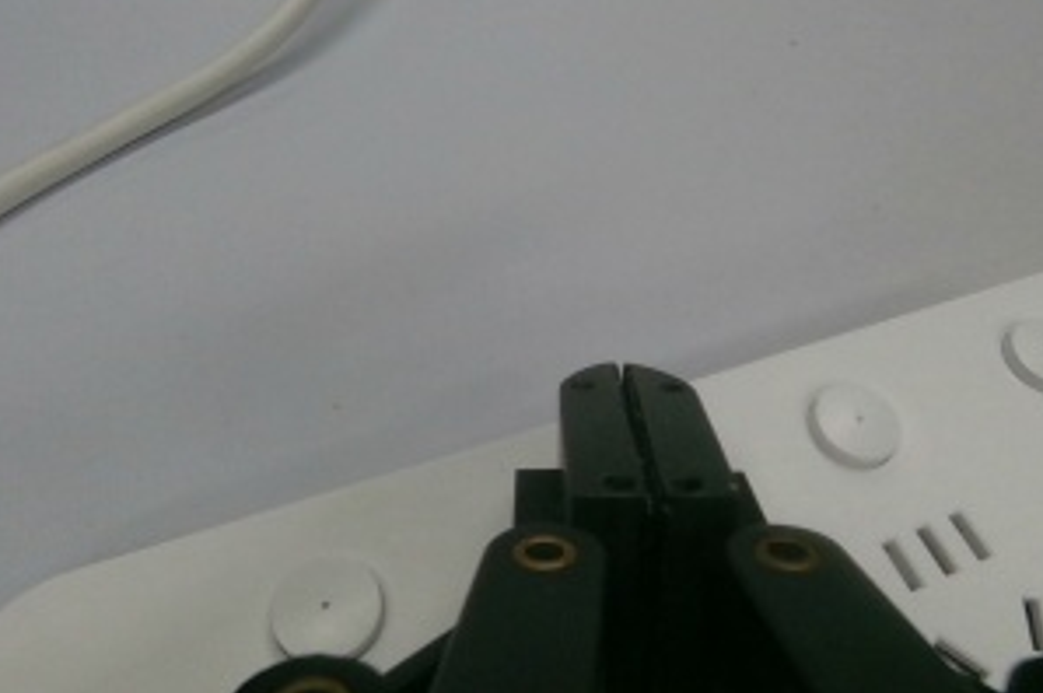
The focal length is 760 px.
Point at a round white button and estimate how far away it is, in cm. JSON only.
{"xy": [855, 418], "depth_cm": 12.0}
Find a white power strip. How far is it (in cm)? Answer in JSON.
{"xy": [1013, 439], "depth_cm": 12.3}
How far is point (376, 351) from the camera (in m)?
0.158
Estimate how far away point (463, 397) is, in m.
0.153
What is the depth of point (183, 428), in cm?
14.5
